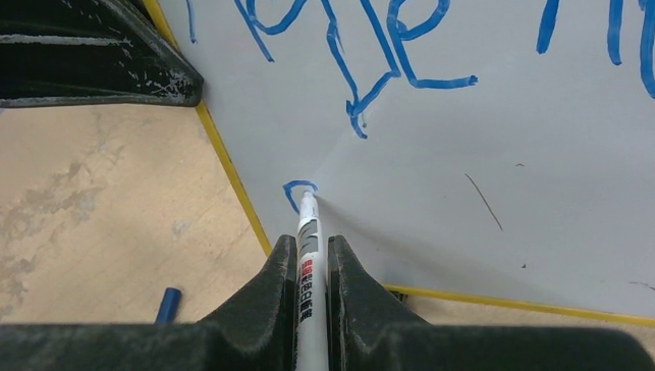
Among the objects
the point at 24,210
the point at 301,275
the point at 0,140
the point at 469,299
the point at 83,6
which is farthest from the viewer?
the point at 0,140

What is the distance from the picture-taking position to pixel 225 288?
29.6cm

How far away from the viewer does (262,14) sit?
0.501ft

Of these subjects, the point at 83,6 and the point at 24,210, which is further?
the point at 24,210

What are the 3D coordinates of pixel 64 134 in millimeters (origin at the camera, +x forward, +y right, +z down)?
(449, -271, -53)

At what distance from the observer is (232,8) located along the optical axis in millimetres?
155

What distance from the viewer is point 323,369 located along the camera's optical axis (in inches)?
3.53

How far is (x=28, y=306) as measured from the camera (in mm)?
342

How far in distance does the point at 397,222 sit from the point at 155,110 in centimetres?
30.8

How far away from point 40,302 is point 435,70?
1.153 ft

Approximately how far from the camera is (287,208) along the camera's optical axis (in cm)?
22.0

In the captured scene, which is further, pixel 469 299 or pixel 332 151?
pixel 469 299

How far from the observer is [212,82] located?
0.592 ft

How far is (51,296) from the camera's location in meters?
0.341

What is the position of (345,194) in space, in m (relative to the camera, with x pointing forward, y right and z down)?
(0.203, 0.008, 0.004)

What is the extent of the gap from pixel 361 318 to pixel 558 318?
0.626 ft

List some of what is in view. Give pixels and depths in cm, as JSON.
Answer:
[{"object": "small blue curl", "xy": [294, 190], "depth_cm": 21.0}]
